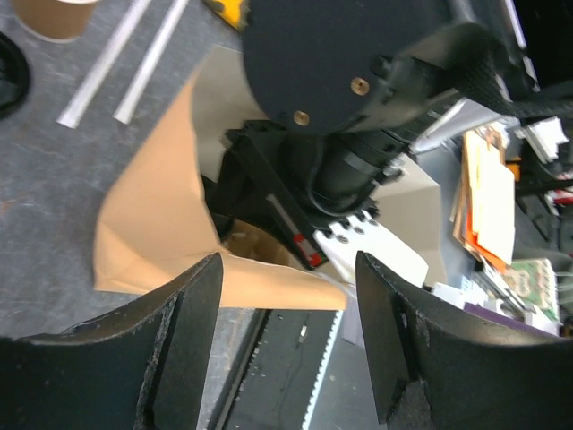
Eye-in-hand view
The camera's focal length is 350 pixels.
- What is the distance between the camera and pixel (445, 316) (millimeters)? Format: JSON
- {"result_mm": 82}
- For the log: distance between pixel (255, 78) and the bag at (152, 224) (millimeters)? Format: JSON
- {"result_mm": 130}
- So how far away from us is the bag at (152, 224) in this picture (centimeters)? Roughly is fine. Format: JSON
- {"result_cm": 21}
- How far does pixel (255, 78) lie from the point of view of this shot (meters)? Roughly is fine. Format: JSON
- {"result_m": 0.11}
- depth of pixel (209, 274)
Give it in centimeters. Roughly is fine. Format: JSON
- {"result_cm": 13}
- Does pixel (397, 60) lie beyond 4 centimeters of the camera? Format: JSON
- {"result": true}
